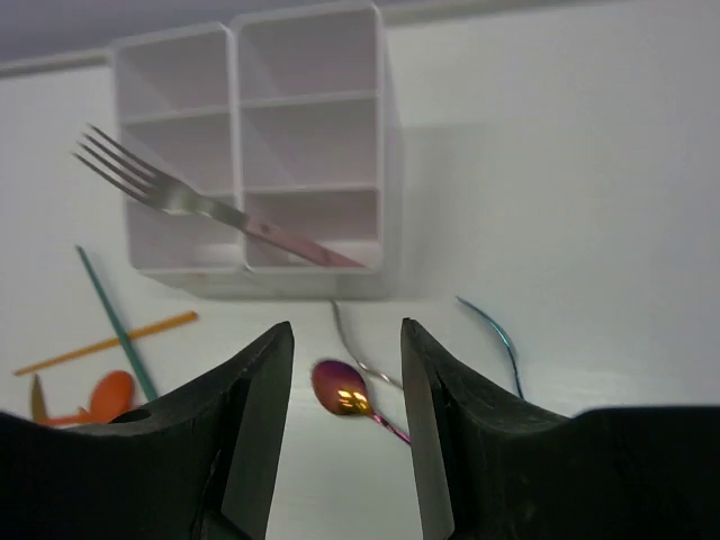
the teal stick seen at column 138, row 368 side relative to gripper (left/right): left
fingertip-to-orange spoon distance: 12.0 in
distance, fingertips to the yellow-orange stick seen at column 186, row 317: 10.5 in
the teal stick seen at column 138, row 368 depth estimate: 14.4 in
